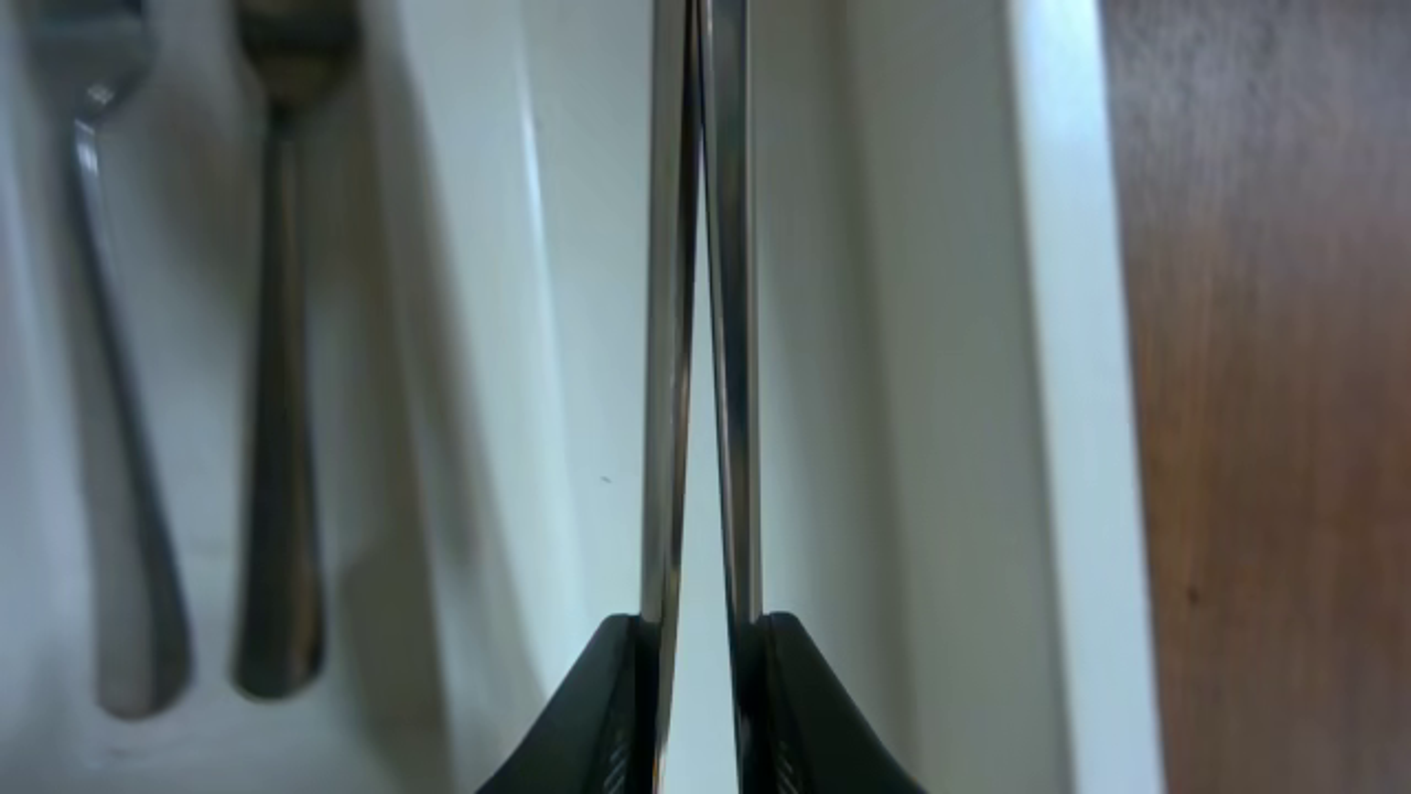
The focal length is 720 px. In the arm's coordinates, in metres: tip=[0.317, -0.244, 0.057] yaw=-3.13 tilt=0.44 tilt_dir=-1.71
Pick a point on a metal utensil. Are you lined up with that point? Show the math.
Metal utensil: at (300, 45)
Where the gripper would land: (684, 547)
Error right in the picture ≈ -0.076 m
Error up in the picture ≈ 0.101 m
Picture right, in the arm's axes = (cos(yaw), sin(yaw)) = (cos(-3.13), sin(-3.13)) = (-1.000, -0.012)
Picture up, in the arm's axes = (-sin(yaw), cos(yaw)) = (0.012, -1.000)
Move = error right × picture right + error up × picture up = -0.076 × (-1.000, -0.012) + 0.101 × (0.012, -1.000) = (0.077, -0.100) m
Goal = tip + move = (0.317, -0.244) + (0.077, -0.100) = (0.394, -0.344) m
Length of the move = √(0.077² + (-0.100)²) = 0.126 m
Lined up (within 0.02 m)? 0.126 ≥ 0.02, so no
